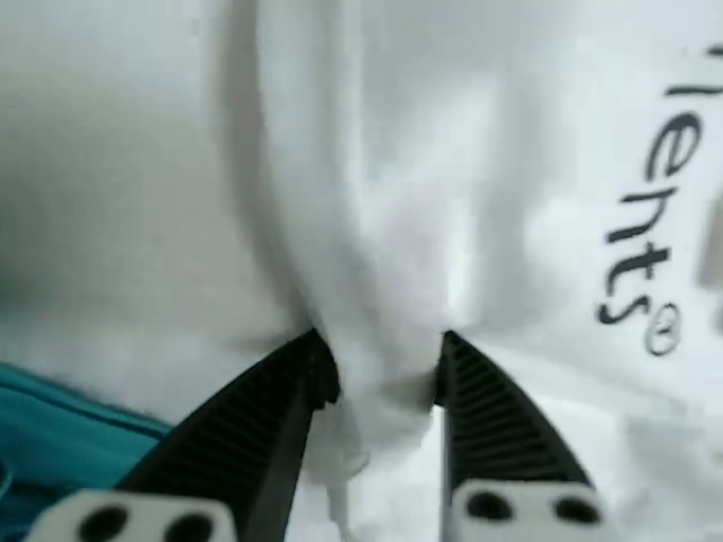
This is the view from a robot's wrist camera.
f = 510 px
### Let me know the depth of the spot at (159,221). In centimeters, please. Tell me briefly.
About 9.6 centimeters from the camera.

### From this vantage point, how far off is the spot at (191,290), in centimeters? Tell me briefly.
I'd say 10.5 centimeters.

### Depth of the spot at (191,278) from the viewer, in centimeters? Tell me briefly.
The spot at (191,278) sits about 10.3 centimeters away.

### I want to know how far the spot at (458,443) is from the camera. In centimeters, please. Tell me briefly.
The camera is 9.0 centimeters from the spot at (458,443).

